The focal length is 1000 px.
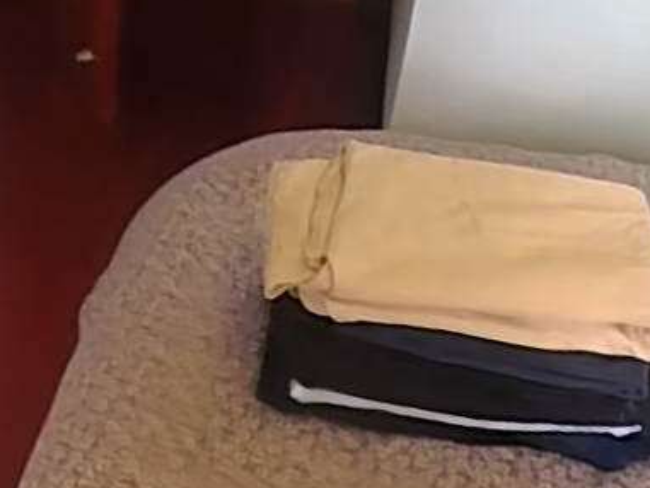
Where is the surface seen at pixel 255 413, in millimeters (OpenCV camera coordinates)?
(-50, 121, 711)

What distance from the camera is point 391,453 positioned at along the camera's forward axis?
70.3cm

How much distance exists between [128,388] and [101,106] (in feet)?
3.799

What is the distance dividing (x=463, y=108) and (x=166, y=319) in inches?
32.88

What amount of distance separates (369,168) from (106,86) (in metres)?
1.158

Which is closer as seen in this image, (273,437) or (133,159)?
(273,437)

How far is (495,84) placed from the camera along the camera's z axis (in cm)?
148.0

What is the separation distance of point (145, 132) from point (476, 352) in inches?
47.47

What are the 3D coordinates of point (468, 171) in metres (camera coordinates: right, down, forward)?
(0.106, -0.054, 0.743)

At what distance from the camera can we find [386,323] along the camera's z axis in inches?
25.61

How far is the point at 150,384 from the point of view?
723 mm

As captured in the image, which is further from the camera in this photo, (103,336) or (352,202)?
(103,336)

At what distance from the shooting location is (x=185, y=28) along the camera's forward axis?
177.8 cm

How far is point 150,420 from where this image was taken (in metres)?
0.698

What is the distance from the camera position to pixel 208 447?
0.682 m

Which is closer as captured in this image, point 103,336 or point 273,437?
point 273,437

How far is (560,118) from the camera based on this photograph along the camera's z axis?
58.35 inches

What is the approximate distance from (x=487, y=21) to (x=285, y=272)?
2.894 ft

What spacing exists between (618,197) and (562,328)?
0.141m

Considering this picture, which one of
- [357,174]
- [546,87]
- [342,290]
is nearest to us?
[342,290]

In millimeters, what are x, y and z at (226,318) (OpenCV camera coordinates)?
(-77, 58, 779)

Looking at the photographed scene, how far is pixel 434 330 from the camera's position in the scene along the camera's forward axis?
25.84 inches

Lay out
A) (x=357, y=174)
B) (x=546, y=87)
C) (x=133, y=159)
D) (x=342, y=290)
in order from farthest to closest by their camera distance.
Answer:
1. (x=133, y=159)
2. (x=546, y=87)
3. (x=357, y=174)
4. (x=342, y=290)
